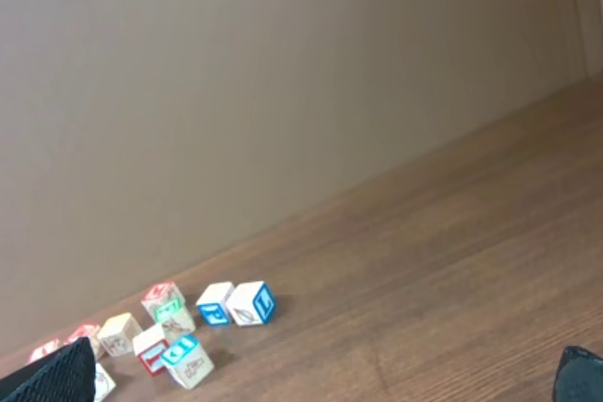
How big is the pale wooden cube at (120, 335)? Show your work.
True span: about 4.3 cm
Edges: (109, 318), (130, 350)
Span in the image = sqrt((130 - 109)^2 + (350 - 318)^2) = 38 px
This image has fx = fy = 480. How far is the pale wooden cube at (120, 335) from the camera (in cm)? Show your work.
Depth = focal length * true span / span in the image = 480 * 4.3 / 38 = 54.3 cm
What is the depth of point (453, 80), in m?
0.640
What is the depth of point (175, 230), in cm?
62.2
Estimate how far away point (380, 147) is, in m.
0.648
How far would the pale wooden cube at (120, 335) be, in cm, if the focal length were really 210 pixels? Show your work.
Depth = focal length * true span / span in the image = 210 * 4.3 / 38 = 23.8 cm
